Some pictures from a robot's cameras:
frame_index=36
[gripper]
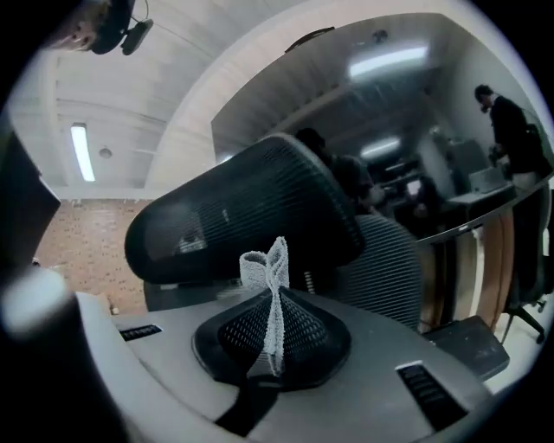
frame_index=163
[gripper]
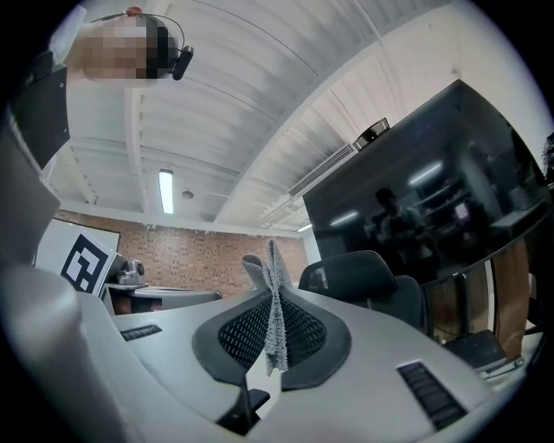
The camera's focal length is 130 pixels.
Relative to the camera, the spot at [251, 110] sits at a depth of 1255 mm.
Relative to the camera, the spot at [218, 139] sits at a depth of 1507 mm.
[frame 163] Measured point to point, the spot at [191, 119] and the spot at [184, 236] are 2424 mm apart.
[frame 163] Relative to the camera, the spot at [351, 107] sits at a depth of 1300 mm.
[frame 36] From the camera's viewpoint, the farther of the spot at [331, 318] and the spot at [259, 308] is the spot at [259, 308].
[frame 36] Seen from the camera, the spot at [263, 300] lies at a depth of 92 mm.
